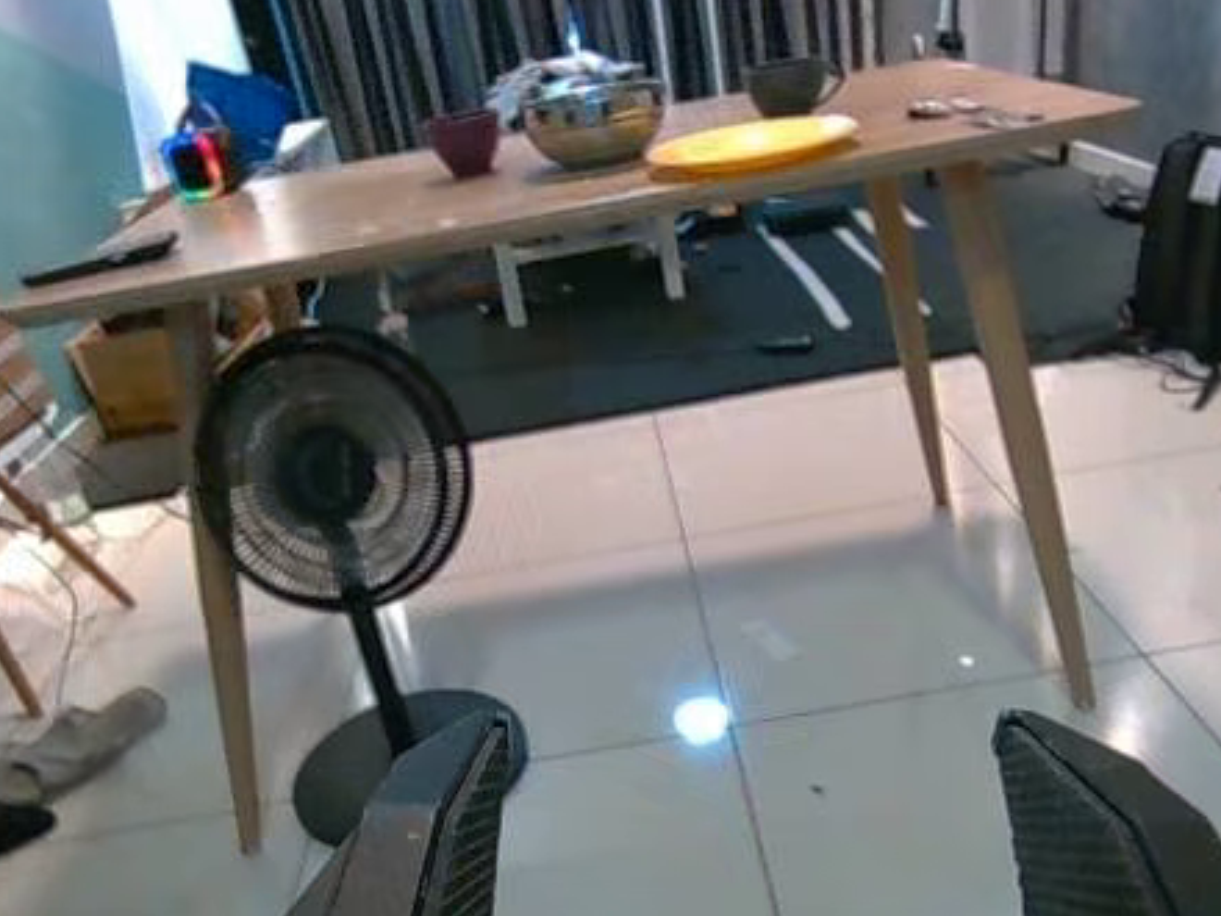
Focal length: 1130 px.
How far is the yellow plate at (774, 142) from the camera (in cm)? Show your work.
True span ≈ 20.1 cm
Opposite edges: (647, 164), (858, 129)
Span in pixels = √((858 - 647)² + (164 - 129)²) = 214 px
Depth = focal length × true span / span in pixels = 1130 × 20.1 / 214 = 106.1 cm
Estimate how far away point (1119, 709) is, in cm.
137.4
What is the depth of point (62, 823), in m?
1.494
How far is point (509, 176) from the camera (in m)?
1.263
